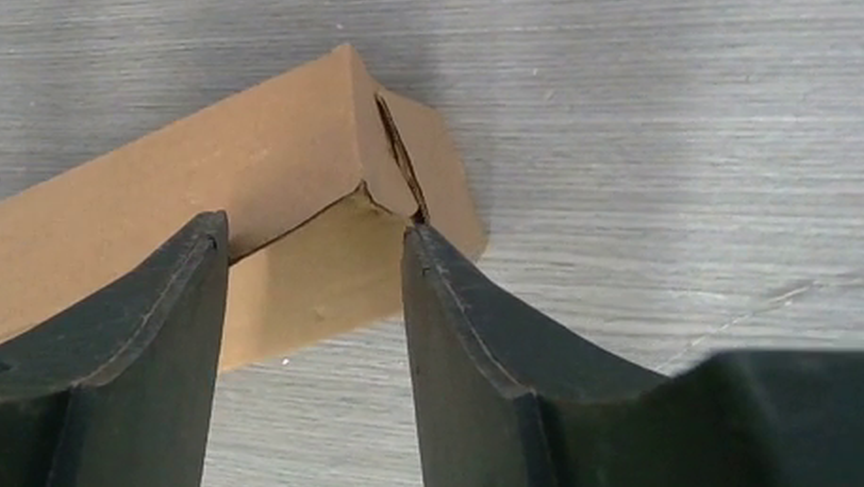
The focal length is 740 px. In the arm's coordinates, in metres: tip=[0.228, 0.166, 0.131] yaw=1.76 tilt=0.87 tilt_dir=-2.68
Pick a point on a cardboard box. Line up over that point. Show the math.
Cardboard box: pixel (317, 161)
Spot straight below the gripper: (329, 231)
Error right in the picture ≈ -0.002 m
Error up in the picture ≈ 0.015 m
Picture right, in the arm's axes = (cos(yaw), sin(yaw)) = (cos(1.76), sin(1.76)) = (-0.188, 0.982)
Picture up, in the arm's axes = (-sin(yaw), cos(yaw)) = (-0.982, -0.188)
Move = error right × picture right + error up × picture up = -0.002 × (-0.188, 0.982) + 0.015 × (-0.982, -0.188) = (-0.014, -0.005) m
New position = tip + move = (0.228, 0.166) + (-0.014, -0.005) = (0.214, 0.161) m
Length of the move = √((-0.014)² + (-0.005)²) = 0.015 m
Lined up before moving (within 0.02 m)? 0.015 < 0.02, so yes
